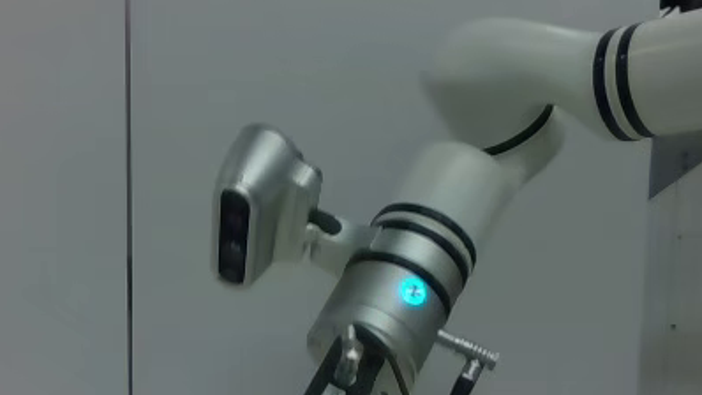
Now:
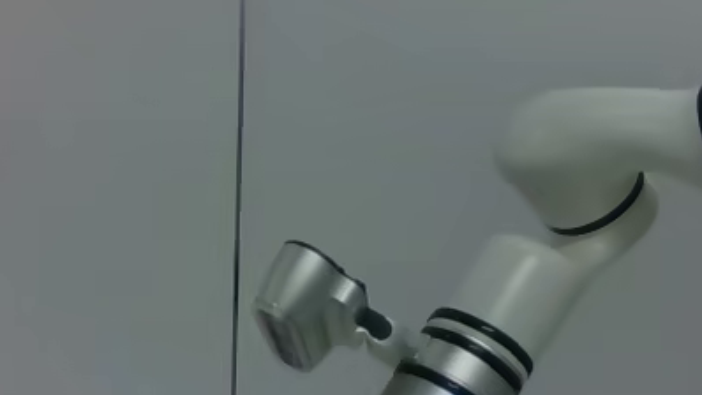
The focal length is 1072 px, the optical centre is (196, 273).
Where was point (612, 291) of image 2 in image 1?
[501, 279]
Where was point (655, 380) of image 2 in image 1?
[544, 364]
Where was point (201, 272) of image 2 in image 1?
[95, 273]
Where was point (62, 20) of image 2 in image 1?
out of view
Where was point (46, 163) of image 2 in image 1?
out of view
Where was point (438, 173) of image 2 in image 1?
[329, 167]
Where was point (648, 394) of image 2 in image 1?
[538, 379]
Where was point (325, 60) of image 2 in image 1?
[213, 55]
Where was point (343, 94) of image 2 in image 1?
[232, 88]
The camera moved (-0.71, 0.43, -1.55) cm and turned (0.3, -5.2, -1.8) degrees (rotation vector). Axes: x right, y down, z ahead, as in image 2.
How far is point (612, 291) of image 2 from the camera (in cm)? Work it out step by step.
Match in image 1: (501, 279)
Lens distortion: small
With the camera's turn undone = (501, 279) rotated by (-0.3, 5.2, 1.8) degrees = (609, 296)
Parallax in y = 296 - 291 = 5 px, too small to triangulate
Estimated depth ~ 78.2 cm
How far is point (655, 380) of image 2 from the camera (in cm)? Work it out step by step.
Match in image 1: (544, 364)
Lens distortion: small
With the camera's turn undone = (544, 364) rotated by (-0.3, 5.2, 1.8) degrees = (652, 386)
Parallax in y = 386 - 380 = 6 px, too small to triangulate
Estimated depth ~ 78.3 cm
